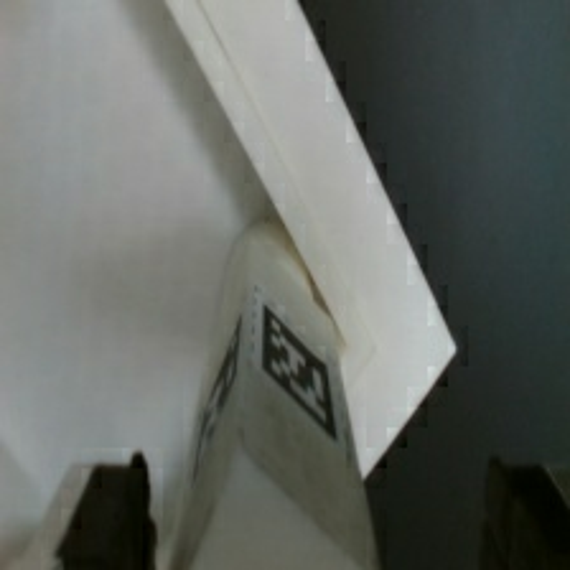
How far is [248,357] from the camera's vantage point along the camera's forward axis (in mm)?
73

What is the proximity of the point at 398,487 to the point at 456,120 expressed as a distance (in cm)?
9.2

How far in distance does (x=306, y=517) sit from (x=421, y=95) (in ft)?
0.362

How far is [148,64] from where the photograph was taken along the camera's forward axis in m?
0.137

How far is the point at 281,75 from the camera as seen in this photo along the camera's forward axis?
0.378 ft

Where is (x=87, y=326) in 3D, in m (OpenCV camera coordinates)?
(-0.077, 0.010, 0.154)

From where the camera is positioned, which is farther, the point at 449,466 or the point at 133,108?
the point at 449,466

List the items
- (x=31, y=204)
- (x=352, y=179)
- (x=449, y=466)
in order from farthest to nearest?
1. (x=449, y=466)
2. (x=31, y=204)
3. (x=352, y=179)

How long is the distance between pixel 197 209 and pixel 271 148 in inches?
1.61

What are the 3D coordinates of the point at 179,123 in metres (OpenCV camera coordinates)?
(-0.038, -0.031, 0.141)

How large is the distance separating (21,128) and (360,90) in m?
0.118

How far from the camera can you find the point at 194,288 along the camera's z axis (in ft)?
0.503

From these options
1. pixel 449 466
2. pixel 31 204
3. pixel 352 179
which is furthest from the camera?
pixel 449 466

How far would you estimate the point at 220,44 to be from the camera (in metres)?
0.112

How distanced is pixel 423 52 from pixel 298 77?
5.6cm

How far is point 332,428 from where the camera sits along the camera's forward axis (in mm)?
78

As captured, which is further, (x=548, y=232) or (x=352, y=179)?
(x=548, y=232)

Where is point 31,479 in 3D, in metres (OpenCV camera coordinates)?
(-0.106, 0.046, 0.165)

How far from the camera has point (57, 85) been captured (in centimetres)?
13.6

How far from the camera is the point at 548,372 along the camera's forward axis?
0.176 m

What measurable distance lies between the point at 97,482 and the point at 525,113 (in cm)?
15.8

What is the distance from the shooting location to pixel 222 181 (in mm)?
146

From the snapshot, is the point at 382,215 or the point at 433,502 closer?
the point at 382,215
